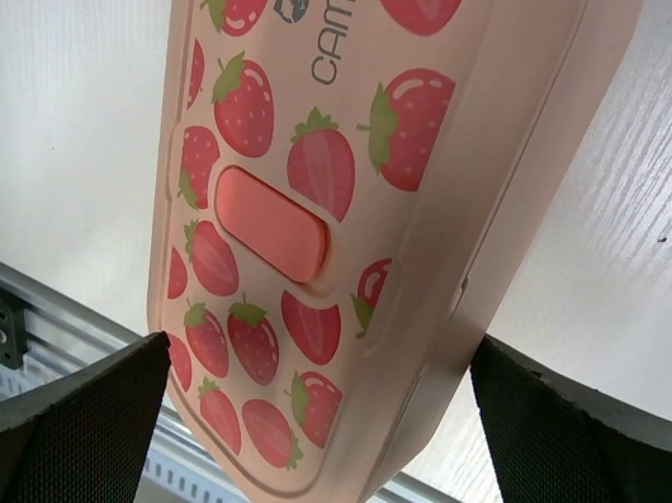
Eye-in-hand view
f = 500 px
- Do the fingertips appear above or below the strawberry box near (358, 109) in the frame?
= below
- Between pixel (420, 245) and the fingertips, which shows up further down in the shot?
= the fingertips
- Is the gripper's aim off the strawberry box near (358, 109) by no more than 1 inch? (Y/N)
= N
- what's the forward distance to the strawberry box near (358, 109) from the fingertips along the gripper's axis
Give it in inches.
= 0.7
